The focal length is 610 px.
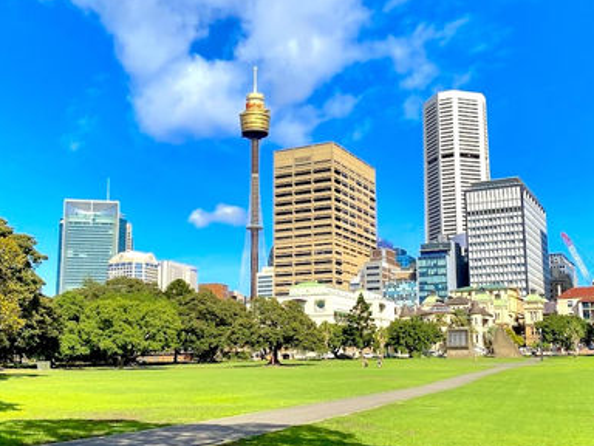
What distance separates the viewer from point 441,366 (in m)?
76.3

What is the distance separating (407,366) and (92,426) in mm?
65963

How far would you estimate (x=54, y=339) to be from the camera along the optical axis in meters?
77.8

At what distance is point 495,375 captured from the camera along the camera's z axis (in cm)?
5239

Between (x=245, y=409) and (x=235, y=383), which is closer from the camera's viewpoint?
(x=245, y=409)

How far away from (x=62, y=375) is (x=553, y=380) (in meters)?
42.8

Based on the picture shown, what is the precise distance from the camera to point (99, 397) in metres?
29.1

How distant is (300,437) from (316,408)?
323 inches

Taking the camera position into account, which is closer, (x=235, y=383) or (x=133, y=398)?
(x=133, y=398)

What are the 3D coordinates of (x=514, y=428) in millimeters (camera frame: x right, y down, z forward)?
(6570, 6198, 18179)

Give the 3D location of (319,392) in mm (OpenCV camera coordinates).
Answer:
(1197, 8971, 32066)

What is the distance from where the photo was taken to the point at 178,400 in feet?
89.1

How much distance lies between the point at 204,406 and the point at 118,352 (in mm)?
57684

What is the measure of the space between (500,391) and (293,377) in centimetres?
2110

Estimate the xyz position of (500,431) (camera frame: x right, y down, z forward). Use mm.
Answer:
(5890, 6026, 17416)

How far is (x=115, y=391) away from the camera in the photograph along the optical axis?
3388 cm

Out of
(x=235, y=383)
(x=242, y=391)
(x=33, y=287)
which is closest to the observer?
(x=242, y=391)

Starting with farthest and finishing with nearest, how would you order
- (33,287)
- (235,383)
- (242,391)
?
1. (33,287)
2. (235,383)
3. (242,391)

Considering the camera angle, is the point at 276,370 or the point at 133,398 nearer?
the point at 133,398

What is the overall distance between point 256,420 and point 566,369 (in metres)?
55.0

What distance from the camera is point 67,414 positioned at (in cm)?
2090

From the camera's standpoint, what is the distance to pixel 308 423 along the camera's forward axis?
60.7ft

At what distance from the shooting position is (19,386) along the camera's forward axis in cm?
3796
